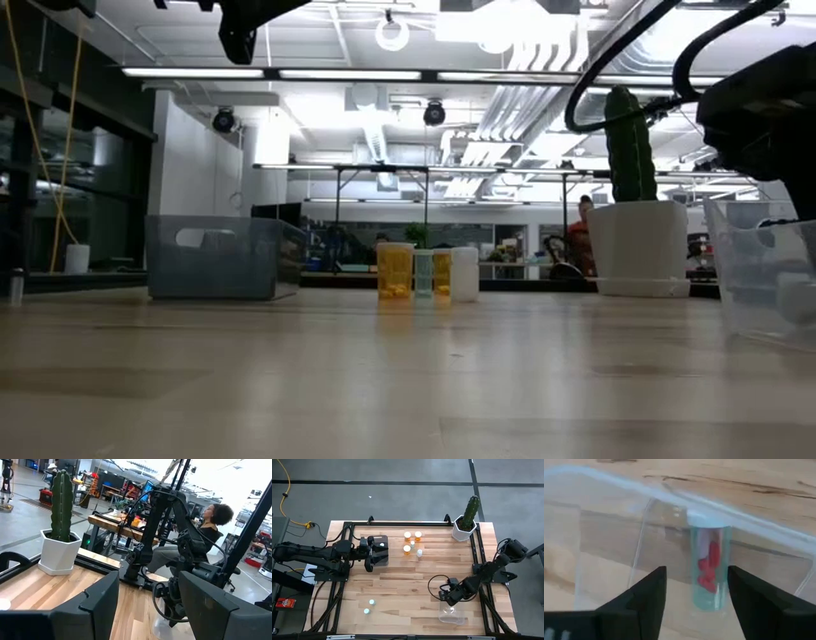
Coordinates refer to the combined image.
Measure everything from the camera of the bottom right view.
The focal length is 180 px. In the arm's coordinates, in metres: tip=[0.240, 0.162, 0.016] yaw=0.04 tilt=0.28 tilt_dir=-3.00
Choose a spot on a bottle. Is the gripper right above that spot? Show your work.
Bottle: at (711, 571)
Going straight down, the gripper lands at: (704, 561)
Error right in the picture ≈ 0.005 m
Error up in the picture ≈ -0.007 m
Picture right, in the arm's axes = (cos(yaw), sin(yaw)) = (cos(0.04), sin(0.04)) = (0.999, 0.040)
Picture up, in the arm's axes = (-sin(yaw), cos(yaw)) = (-0.040, 0.999)
Move = error right × picture right + error up × picture up = 0.005 × (0.999, 0.040) + (-0.007) × (-0.040, 0.999) = (0.005, -0.007) m
New position = tip + move = (0.240, 0.162) + (0.005, -0.007) = (0.245, 0.155) m
Distance to move = √(0.005² + (-0.007)²) = 0.009 m
Lined up (within 0.02 m)? 0.009 < 0.02, so yes
